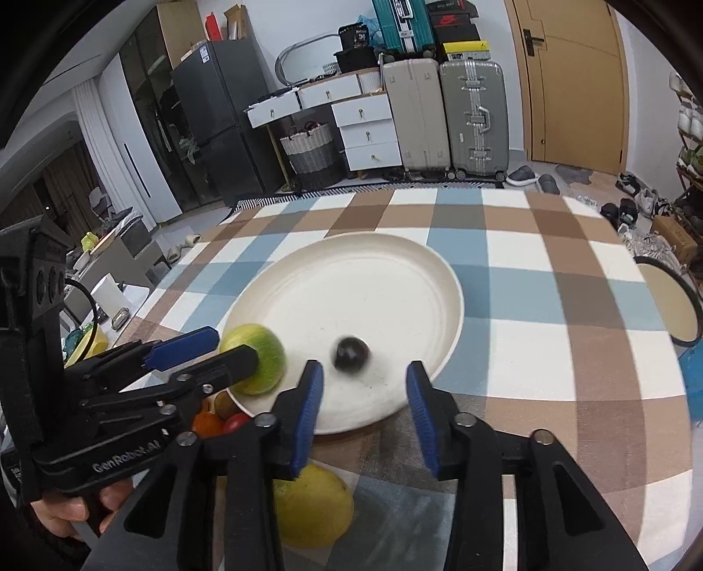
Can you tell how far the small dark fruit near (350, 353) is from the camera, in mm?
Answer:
I'd estimate 191 mm.
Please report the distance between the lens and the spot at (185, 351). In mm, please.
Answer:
Roughly 166 mm.
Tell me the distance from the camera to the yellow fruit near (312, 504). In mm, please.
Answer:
Roughly 102 mm from the viewpoint.
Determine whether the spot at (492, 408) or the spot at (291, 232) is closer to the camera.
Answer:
Pretty sure it's the spot at (492, 408).
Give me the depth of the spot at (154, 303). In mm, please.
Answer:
That's 372 mm.
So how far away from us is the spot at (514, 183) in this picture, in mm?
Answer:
1398 mm or so.
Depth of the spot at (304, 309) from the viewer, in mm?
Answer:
It's roughly 263 mm from the lens.
